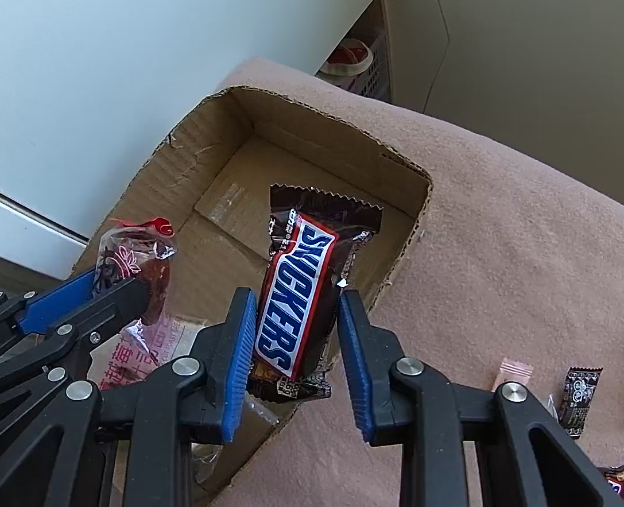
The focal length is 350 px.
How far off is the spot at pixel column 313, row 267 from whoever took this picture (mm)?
Somewhere near 117 mm.
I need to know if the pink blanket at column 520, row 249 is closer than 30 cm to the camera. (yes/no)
Yes.
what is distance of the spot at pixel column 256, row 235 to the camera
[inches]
It's 9.6 in away.
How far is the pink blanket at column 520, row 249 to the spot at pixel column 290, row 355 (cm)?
That's roughly 17.3 cm.
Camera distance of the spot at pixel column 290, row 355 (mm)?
Depth: 117 mm.
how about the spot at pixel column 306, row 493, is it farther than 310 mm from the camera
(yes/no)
No.
